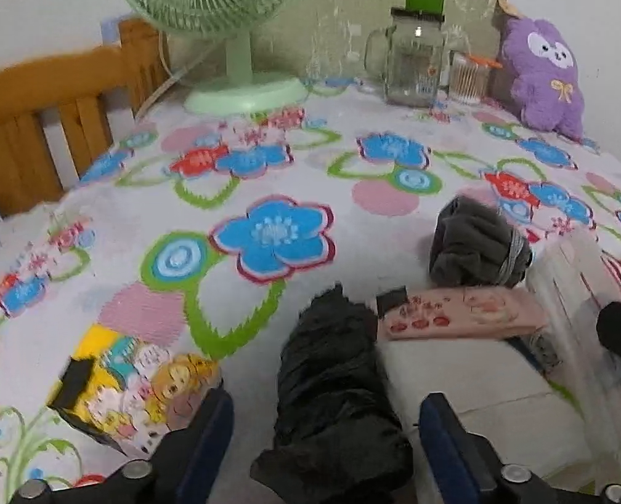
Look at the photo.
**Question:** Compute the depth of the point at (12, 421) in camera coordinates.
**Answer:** I'd say 140 millimetres.

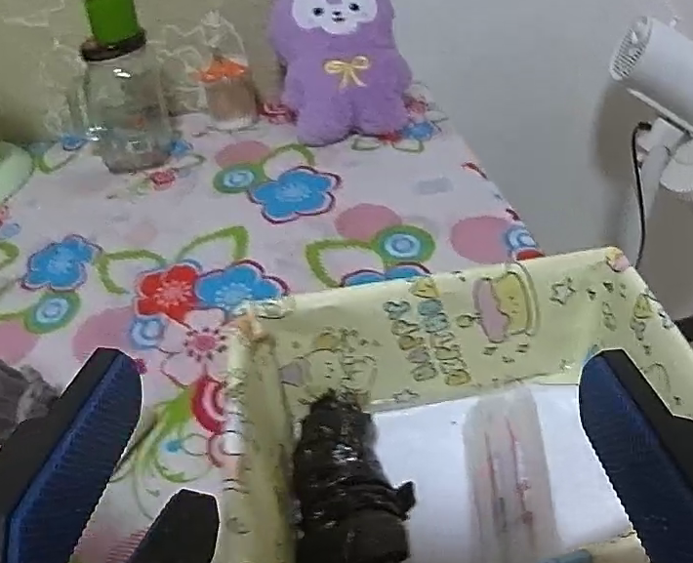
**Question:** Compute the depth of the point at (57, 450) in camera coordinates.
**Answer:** I'd say 83 millimetres.

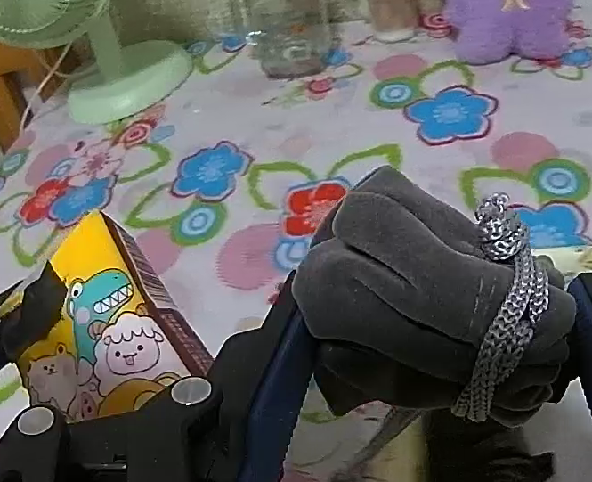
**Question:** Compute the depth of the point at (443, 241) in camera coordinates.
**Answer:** I'd say 102 millimetres.

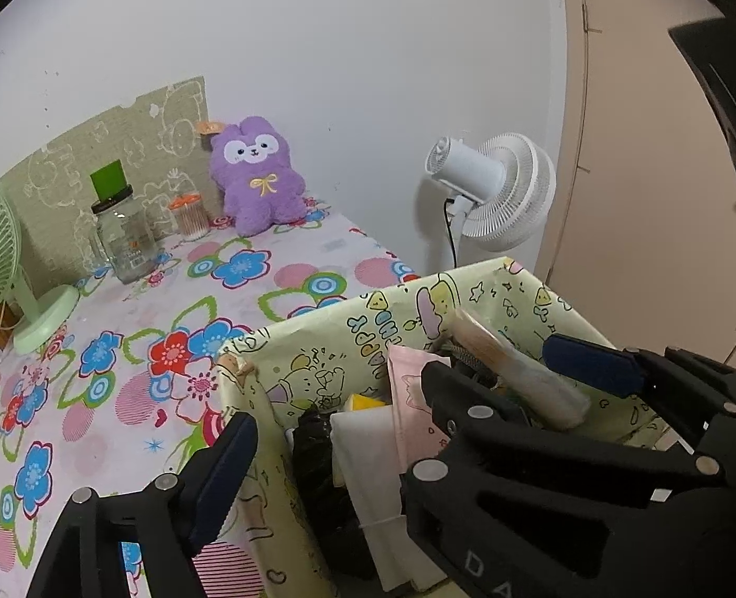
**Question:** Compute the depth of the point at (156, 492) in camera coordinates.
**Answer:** I'd say 60 millimetres.

